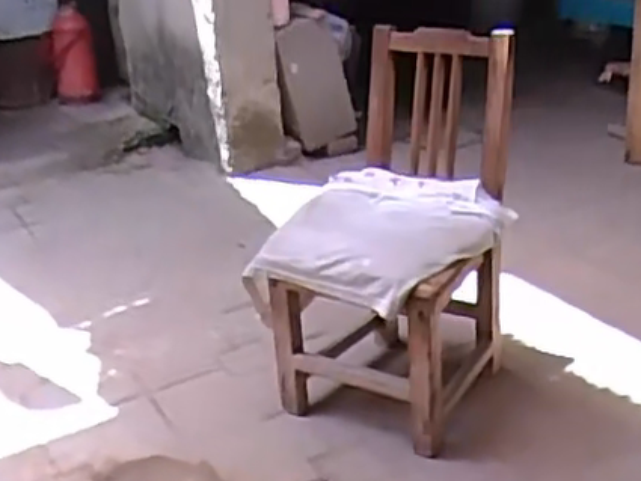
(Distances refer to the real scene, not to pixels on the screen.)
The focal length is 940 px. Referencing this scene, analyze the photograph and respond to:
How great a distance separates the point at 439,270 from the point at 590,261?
939mm

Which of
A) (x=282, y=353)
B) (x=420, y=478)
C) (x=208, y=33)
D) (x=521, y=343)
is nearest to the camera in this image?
(x=420, y=478)

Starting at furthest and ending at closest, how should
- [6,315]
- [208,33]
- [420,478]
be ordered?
[208,33]
[6,315]
[420,478]

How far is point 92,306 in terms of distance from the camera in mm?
2189

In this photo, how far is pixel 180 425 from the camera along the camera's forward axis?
1682 mm

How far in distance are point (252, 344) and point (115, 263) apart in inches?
25.23

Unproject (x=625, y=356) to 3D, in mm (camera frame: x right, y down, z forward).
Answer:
(591, 225, 1820)

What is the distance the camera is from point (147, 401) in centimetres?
177.0

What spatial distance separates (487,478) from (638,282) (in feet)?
2.767

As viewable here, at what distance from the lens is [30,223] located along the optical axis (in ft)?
9.076

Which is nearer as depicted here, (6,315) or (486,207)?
(486,207)

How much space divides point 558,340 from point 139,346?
2.831 ft

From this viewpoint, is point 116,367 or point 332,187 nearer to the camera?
point 332,187

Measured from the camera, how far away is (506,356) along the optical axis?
184.0 cm

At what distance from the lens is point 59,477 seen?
1.587 m

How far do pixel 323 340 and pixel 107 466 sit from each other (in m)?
0.482

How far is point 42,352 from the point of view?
1982 mm

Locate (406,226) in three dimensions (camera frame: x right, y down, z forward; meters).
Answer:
(0.144, -0.023, 1.572)

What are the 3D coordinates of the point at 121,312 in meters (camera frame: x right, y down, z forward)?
(-0.451, 0.164, 2.137)

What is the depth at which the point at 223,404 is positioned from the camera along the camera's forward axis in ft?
5.657

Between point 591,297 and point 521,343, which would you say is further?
point 591,297

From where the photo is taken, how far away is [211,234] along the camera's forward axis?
8.358 ft

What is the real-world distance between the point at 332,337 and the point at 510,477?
0.486 m
